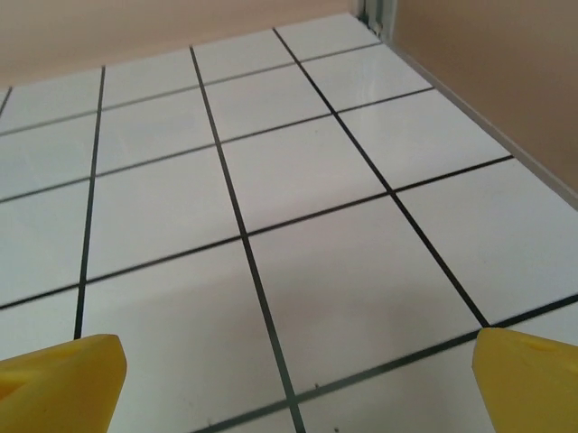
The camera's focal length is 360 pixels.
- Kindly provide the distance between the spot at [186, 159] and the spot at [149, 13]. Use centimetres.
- 24.7 cm
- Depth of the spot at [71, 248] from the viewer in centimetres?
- 22.9 cm
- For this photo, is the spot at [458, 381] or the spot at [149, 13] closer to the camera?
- The spot at [458, 381]
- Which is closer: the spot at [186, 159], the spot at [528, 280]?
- The spot at [528, 280]
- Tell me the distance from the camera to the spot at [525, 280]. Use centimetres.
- 18.7 cm
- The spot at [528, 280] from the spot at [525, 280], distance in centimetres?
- 0.2 cm
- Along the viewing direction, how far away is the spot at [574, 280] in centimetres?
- 18.4 cm
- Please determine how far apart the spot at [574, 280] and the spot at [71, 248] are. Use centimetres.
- 29.4 cm
